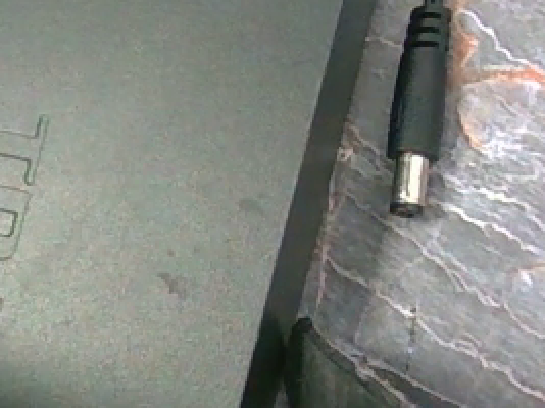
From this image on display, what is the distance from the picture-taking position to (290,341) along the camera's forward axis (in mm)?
153

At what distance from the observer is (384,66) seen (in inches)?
6.49

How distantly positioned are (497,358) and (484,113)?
40mm

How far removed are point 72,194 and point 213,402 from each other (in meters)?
0.042

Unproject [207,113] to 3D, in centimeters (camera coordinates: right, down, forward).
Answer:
(-1.1, -1.5, 14.4)

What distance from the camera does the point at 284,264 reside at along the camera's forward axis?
14.2cm

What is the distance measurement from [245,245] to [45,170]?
0.038 meters

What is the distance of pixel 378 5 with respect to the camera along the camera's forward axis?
167 mm

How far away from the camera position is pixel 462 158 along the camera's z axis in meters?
0.158

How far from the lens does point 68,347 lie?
0.465ft

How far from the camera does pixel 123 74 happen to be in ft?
0.485

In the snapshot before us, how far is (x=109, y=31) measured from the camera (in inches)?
5.91

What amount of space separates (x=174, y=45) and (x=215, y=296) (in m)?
0.042

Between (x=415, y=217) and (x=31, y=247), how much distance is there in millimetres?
65

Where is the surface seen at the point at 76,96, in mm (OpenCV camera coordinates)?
(-34, -18, 149)

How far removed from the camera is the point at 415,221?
0.521ft

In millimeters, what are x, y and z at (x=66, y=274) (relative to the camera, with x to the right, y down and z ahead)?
(-34, 12, 144)
